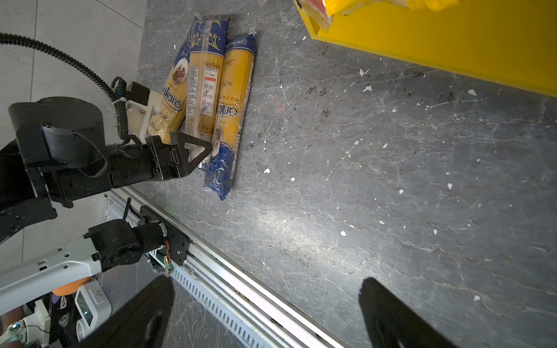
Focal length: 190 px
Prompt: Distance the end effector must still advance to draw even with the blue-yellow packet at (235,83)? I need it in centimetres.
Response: About 32.2 cm along the axis.

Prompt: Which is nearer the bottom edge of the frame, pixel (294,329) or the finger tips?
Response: Pixel (294,329) is nearer the bottom of the frame than the finger tips.

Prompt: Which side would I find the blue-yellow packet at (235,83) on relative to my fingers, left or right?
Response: Hmm, left.

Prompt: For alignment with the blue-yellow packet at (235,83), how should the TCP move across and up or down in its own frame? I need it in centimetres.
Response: You'd move 5.4 cm left and 6.5 cm up.

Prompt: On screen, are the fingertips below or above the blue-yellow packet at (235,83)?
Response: The fingertips appear below the blue-yellow packet at (235,83) in the 2D image.

